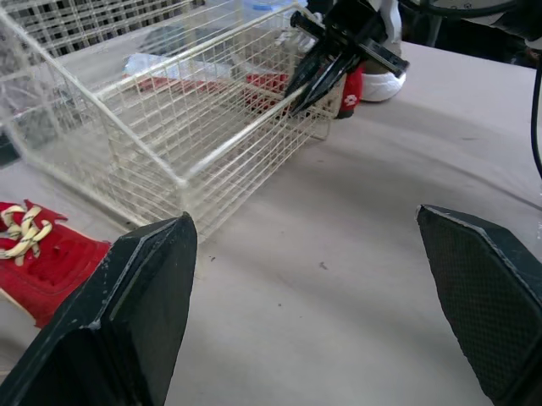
the surface at [322, 231] camera depth ... 307 mm.
spatial distance the surface at [388, 167] to the surface at [390, 176] ... 14 mm.
depth reading for the surface at [390, 176] ... 368 mm.
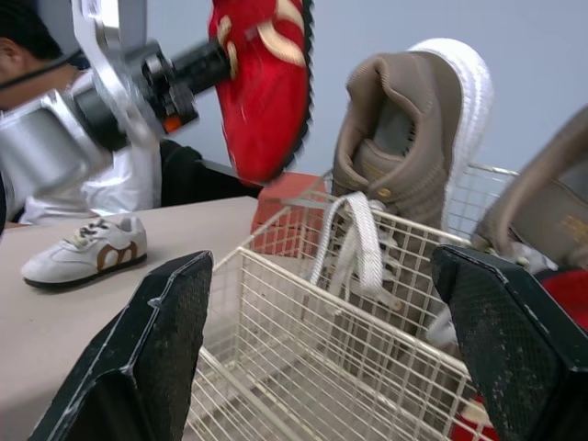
the surface at [386, 127] camera depth ... 264 mm.
spatial distance the surface at [200, 89] to the surface at [288, 410] ... 265 mm.
depth reading for the surface at [345, 275] ... 259 mm.
